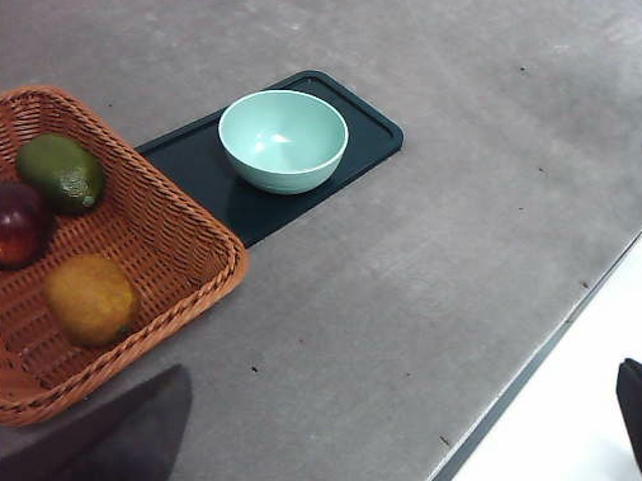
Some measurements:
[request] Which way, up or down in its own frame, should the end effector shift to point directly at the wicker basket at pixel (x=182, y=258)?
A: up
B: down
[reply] B
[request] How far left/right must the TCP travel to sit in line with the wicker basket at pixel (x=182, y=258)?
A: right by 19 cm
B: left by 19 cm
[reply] B
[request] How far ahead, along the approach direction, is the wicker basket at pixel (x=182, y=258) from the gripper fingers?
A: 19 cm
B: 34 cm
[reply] B
